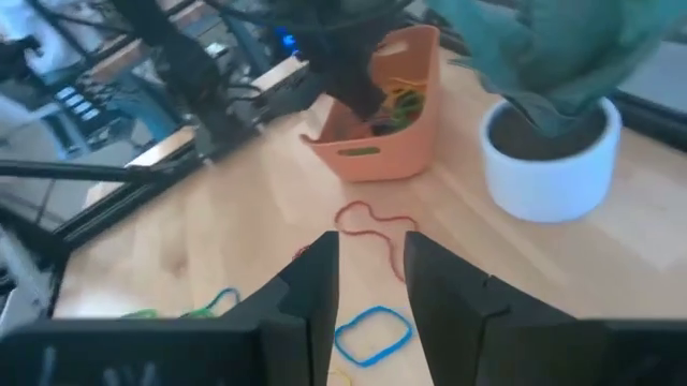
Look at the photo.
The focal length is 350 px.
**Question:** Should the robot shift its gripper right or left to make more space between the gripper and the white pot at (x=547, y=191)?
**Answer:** left

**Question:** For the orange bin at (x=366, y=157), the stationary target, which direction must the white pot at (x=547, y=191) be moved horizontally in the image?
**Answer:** left

